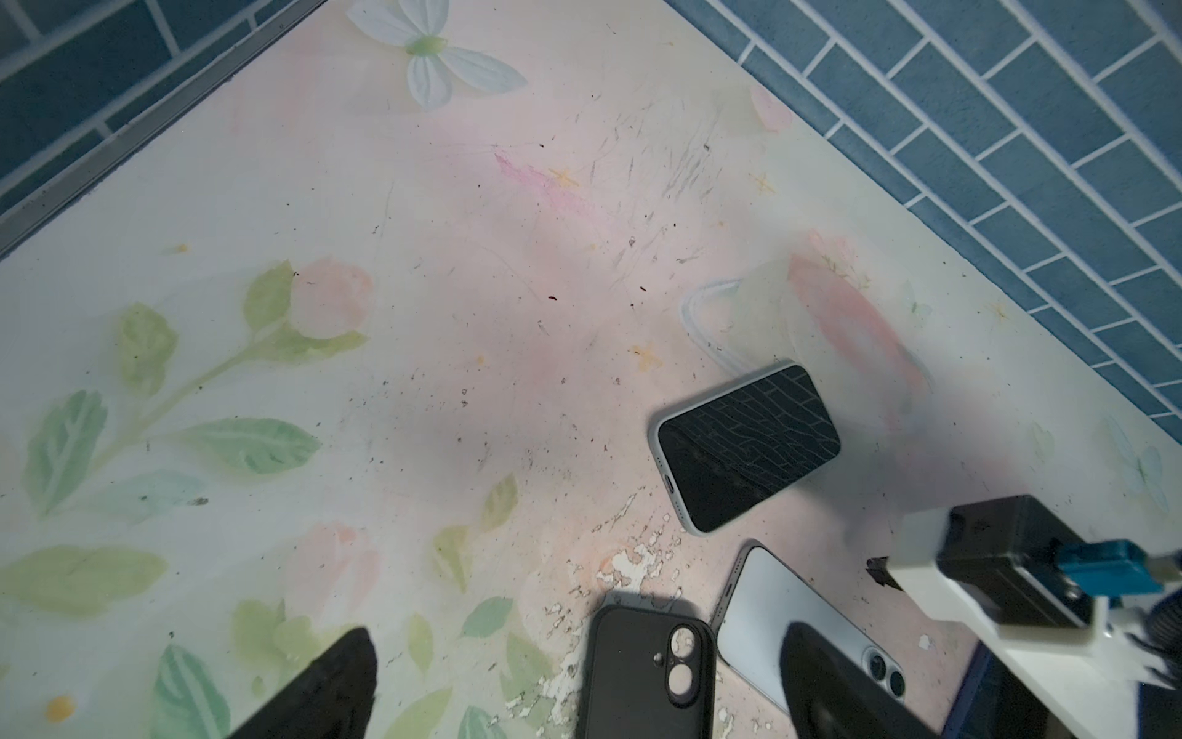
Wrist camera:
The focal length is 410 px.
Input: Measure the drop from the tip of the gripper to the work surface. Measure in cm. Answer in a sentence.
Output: The fingertips are 13.5 cm off the work surface.
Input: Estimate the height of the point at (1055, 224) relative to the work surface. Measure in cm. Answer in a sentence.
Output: The point at (1055, 224) is 5.5 cm above the work surface.
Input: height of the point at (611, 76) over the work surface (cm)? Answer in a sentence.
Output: Measured up from the work surface, the point at (611, 76) is at 0.0 cm.
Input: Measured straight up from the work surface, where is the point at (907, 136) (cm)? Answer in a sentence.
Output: The point at (907, 136) is 3.0 cm above the work surface.
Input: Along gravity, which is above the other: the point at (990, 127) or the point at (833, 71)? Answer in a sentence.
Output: The one that's higher is the point at (990, 127).
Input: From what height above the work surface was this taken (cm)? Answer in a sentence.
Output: The lens's height over the work surface is 23.4 cm.
